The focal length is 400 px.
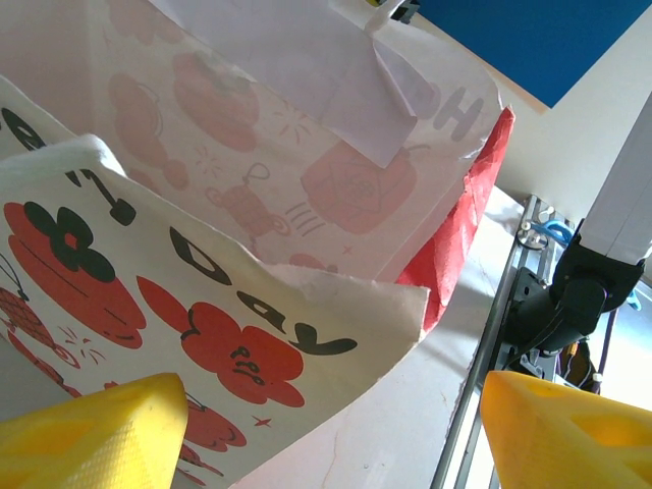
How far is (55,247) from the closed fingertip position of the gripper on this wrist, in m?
0.09

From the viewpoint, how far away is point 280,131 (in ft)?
0.63

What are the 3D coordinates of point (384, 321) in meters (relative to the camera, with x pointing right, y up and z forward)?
(0.010, -0.014, 0.072)

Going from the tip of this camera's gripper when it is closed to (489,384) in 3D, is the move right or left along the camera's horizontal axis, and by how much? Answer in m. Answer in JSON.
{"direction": "right", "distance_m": 0.035}

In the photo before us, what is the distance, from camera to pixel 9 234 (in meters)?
0.12

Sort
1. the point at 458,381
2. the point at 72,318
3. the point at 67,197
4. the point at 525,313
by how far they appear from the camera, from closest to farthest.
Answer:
1. the point at 67,197
2. the point at 72,318
3. the point at 458,381
4. the point at 525,313

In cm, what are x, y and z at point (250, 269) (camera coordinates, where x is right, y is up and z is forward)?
(-1.5, -0.5, 7.7)

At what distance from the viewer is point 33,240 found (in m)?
0.12

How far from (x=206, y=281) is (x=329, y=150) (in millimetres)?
114

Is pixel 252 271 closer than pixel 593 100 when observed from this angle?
Yes

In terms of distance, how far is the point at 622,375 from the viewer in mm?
501

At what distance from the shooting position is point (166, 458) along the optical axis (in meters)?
0.09

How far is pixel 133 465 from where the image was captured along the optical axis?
72mm

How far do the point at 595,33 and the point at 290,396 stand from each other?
0.66 m

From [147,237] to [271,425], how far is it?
7.7 cm

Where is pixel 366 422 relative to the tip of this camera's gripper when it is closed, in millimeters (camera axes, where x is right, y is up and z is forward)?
(31, -113, 237)

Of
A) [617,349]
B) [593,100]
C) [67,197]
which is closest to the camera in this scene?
[67,197]

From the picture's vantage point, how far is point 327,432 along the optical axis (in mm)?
314

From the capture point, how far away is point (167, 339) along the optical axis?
0.12 m

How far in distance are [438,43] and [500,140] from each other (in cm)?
4.9

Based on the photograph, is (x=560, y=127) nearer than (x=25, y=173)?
No

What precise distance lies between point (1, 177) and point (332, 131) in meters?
0.12

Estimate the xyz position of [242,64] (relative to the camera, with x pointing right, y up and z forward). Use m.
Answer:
(-0.038, 0.082, 0.182)

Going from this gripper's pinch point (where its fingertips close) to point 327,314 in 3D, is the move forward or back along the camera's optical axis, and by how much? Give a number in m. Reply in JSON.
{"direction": "back", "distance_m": 0.018}

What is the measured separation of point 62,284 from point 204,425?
0.08 meters

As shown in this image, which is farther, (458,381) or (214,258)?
(458,381)

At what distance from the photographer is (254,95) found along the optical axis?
7.45 inches
